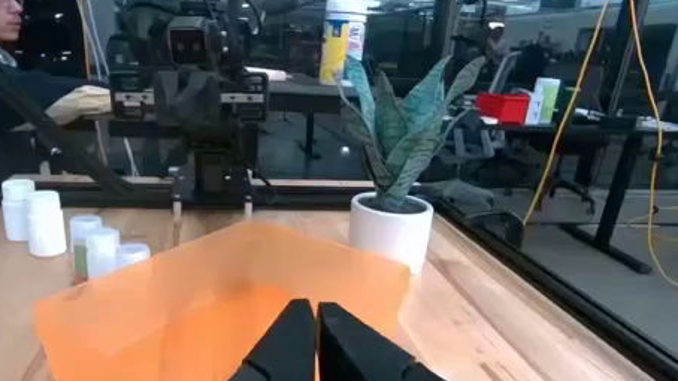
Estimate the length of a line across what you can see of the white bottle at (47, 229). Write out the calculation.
Actual span ≈ 7.5 cm
Edge pixels: (47, 191), (47, 256)
Span in pixels = 256 - 191 = 65 px
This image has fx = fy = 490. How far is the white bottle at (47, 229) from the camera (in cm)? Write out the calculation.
Distance = focal length * actual span / span in pixels = 490 * 7.5 / 65 = 56.5 cm
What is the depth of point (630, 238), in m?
3.111
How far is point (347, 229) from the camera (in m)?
0.694
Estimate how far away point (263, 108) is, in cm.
56.4
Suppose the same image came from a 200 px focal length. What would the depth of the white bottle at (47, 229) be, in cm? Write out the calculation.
Distance = focal length * actual span / span in pixels = 200 * 7.5 / 65 = 23.1 cm
